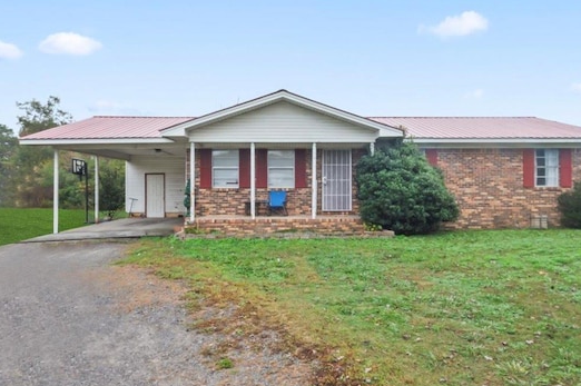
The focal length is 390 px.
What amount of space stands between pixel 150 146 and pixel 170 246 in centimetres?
449

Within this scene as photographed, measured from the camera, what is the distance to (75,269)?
7762 mm

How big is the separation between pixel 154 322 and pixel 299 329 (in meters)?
1.83

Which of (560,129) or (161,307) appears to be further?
(560,129)

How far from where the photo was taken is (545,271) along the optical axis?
20.2 ft

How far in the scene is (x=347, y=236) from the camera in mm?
10878

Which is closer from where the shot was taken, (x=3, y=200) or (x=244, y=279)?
(x=244, y=279)

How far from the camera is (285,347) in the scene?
3874mm

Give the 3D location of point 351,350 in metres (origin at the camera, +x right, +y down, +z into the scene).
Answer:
(0.56, 1.45, 3.62)

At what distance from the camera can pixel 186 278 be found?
265 inches

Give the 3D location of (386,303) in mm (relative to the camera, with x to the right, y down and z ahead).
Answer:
(1217, 1390, 4961)

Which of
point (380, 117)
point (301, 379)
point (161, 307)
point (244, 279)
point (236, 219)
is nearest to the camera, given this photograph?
point (301, 379)

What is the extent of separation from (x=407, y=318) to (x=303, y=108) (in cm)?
838

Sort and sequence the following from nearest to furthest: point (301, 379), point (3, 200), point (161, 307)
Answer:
1. point (301, 379)
2. point (161, 307)
3. point (3, 200)

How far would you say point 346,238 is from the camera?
10.6m

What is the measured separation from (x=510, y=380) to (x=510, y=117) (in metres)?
16.2

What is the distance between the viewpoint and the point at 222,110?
11354 millimetres

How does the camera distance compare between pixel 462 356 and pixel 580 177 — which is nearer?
pixel 462 356

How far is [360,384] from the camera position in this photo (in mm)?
3072

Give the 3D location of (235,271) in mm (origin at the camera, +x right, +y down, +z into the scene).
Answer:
(-977, 1403, 7026)

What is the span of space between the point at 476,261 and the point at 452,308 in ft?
9.55

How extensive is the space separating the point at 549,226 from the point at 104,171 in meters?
20.6

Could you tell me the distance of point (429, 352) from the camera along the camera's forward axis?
11.6 feet
